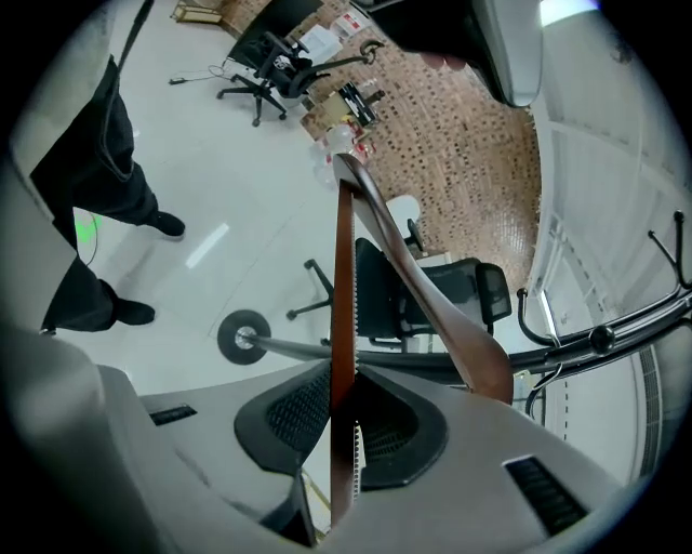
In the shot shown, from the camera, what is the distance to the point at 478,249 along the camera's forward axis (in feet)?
12.699

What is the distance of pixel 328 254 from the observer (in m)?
2.156

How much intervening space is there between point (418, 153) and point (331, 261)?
2.762 metres

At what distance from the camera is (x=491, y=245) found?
3.595 meters

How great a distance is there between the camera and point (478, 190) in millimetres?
2666

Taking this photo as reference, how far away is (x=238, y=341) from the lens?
1.180m

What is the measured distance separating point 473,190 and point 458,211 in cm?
61.3

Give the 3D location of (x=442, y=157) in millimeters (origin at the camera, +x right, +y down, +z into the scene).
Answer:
(1926, -2281, 2452)

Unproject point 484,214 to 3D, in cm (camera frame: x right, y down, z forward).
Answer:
(340.2, -145.8, 304.8)

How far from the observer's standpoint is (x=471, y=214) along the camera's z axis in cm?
318.9

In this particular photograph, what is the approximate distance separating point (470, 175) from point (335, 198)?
2.817m

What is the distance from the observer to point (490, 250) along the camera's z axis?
3.731 meters

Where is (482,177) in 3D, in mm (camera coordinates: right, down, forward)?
(2844, -1986, 2414)

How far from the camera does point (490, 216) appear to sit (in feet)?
9.947

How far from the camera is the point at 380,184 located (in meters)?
3.469
